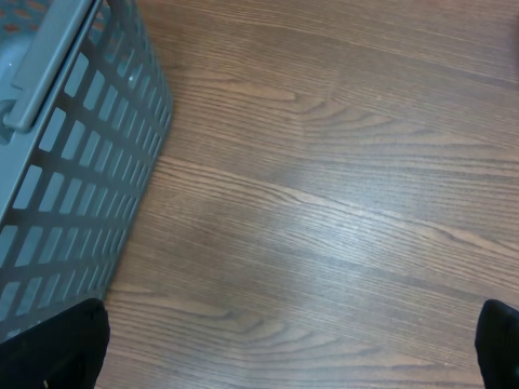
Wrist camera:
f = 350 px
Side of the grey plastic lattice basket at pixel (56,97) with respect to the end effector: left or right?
The grey plastic lattice basket at pixel (56,97) lies to the gripper's left.

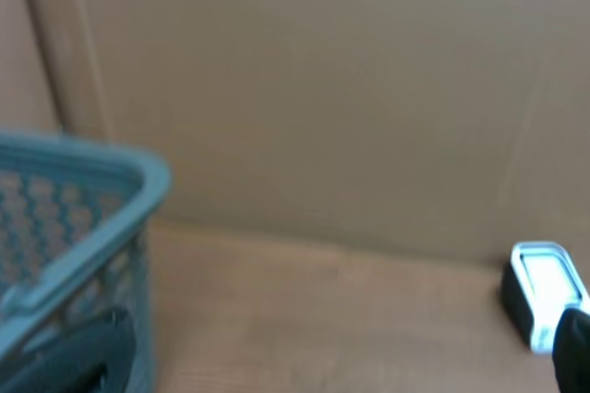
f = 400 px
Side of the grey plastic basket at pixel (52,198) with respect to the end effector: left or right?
The grey plastic basket at pixel (52,198) lies to the gripper's left.

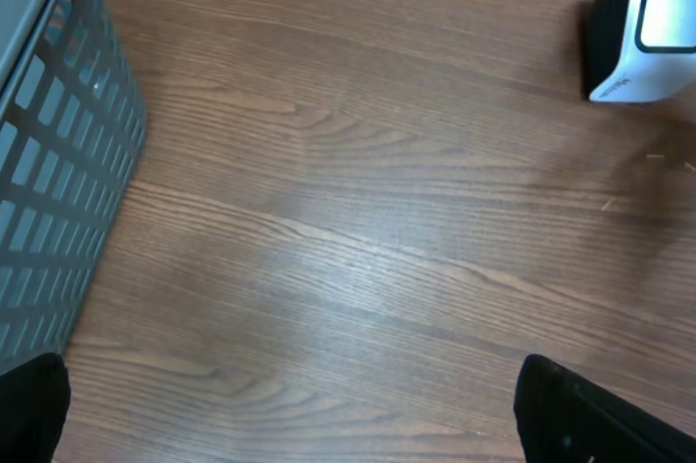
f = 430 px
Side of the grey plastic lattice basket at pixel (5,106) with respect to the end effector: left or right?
The grey plastic lattice basket at pixel (5,106) lies to the gripper's left.

